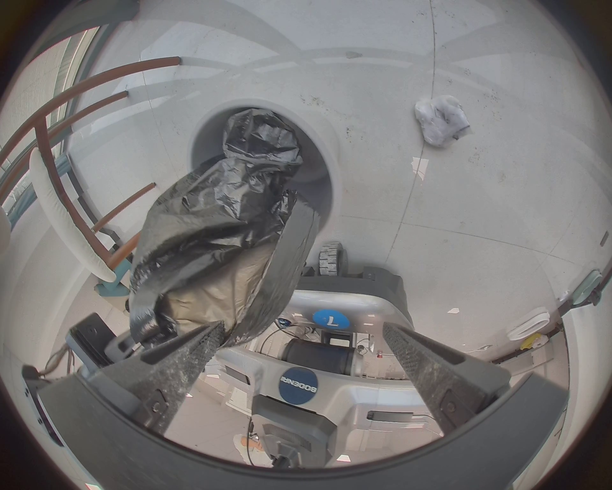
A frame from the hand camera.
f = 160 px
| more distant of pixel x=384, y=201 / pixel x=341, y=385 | Pixel x=384, y=201. |
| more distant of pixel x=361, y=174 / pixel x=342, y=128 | Pixel x=361, y=174. |
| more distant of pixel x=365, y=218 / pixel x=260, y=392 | Pixel x=365, y=218. |
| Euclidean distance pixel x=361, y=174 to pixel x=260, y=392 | 21.1in. |
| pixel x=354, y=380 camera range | 9.7in. |
